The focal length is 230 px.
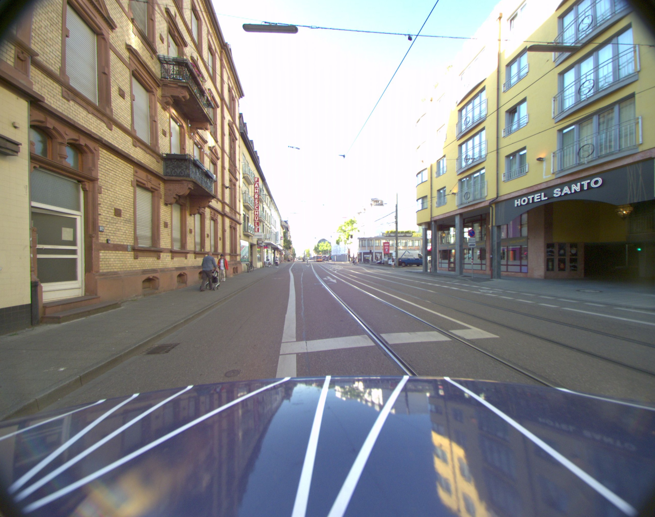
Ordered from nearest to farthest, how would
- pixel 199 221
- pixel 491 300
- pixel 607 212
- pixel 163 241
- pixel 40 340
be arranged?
pixel 40 340 → pixel 491 300 → pixel 163 241 → pixel 199 221 → pixel 607 212

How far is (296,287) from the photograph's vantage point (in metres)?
12.9

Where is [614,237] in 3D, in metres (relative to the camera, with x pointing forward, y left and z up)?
(14.34, -17.84, 1.49)

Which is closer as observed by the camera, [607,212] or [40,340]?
[40,340]

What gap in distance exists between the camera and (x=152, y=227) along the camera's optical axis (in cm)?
867

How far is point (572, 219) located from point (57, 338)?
77.8 feet

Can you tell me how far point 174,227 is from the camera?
412 inches

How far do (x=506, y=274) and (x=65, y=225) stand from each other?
2305 cm

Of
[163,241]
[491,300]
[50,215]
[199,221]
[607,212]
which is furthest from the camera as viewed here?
[607,212]

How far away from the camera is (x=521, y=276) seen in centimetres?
1608

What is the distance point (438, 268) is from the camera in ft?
84.8

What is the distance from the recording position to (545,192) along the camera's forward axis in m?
11.8

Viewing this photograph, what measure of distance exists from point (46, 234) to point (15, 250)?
1.32m

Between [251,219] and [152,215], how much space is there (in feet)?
59.4

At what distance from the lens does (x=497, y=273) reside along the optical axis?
1490cm

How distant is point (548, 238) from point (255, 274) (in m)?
22.2

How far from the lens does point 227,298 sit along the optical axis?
377 inches

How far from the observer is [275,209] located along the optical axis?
53.6 meters

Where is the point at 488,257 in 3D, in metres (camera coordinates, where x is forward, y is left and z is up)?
(18.91, -13.12, 0.26)

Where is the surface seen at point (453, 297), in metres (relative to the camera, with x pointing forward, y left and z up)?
(9.38, -5.10, -1.50)

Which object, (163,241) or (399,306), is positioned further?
(163,241)

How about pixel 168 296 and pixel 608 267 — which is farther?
pixel 608 267

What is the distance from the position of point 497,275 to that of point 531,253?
3.04 m
